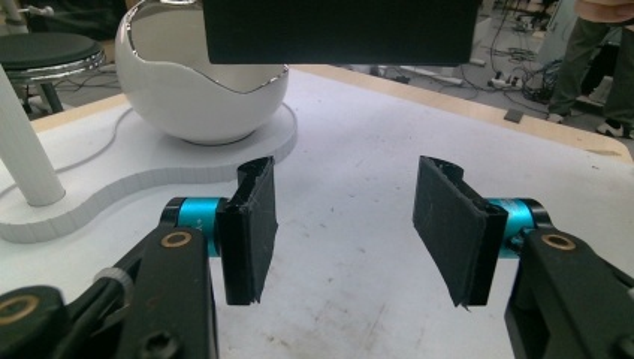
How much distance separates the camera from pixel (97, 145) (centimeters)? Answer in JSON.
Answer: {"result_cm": 26.8}
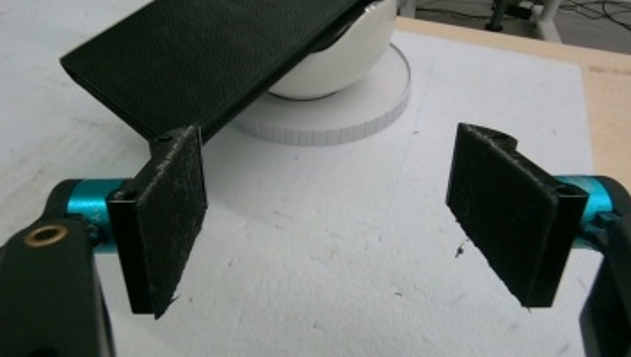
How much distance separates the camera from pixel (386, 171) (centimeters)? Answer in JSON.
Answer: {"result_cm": 26.8}
